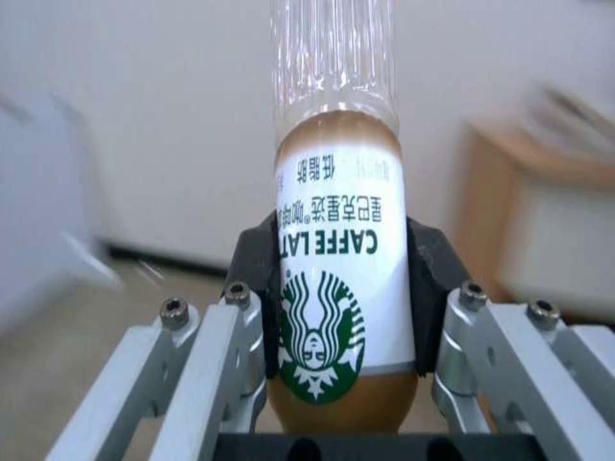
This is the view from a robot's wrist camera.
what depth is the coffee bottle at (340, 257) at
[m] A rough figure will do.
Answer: 0.10 meters
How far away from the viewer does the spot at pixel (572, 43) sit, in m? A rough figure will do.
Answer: 0.64 meters
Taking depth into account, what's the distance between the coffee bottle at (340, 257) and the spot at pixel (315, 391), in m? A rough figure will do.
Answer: 0.03 meters
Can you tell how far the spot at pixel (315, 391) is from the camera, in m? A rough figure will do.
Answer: 0.10 meters
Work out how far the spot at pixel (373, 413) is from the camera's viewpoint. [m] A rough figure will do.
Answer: 0.10 meters
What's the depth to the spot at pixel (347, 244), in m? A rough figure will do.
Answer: 0.10 meters
